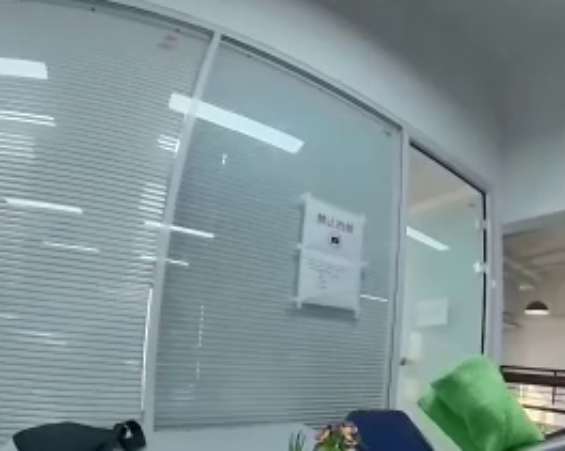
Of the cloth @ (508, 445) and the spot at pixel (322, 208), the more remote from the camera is the spot at pixel (322, 208).
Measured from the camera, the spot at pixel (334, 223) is 1.46 metres away.
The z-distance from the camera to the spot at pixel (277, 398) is 1.12 metres.
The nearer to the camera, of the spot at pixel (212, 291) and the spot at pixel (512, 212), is the spot at pixel (212, 291).
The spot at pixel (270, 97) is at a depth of 1.51 metres.
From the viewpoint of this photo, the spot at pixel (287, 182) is 1.42 metres away.
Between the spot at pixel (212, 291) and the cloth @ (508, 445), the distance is 1.11 metres.
